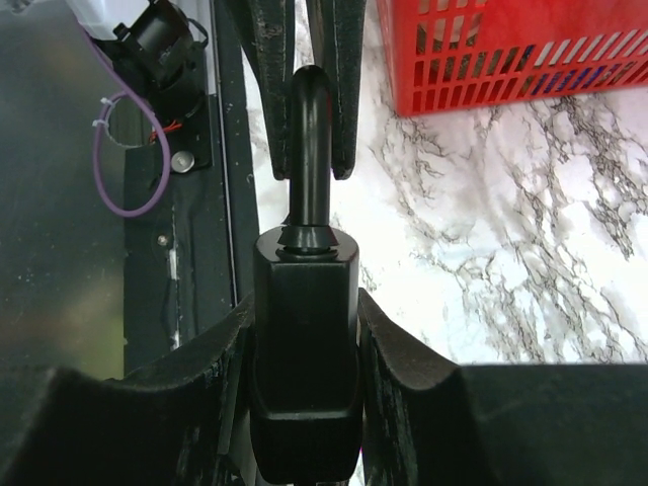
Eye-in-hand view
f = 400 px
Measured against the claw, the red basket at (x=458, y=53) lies right.
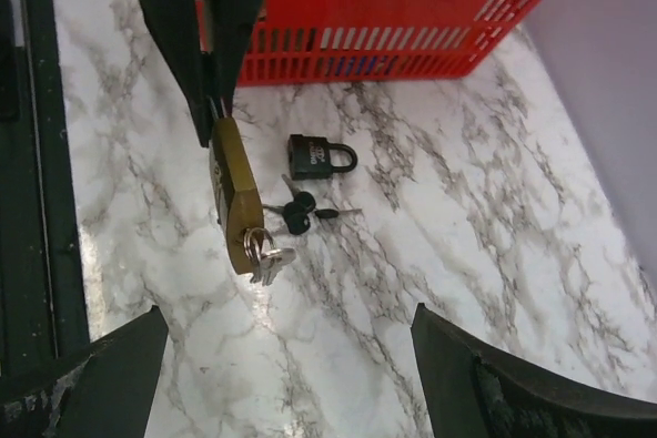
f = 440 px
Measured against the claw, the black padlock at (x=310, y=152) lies right.
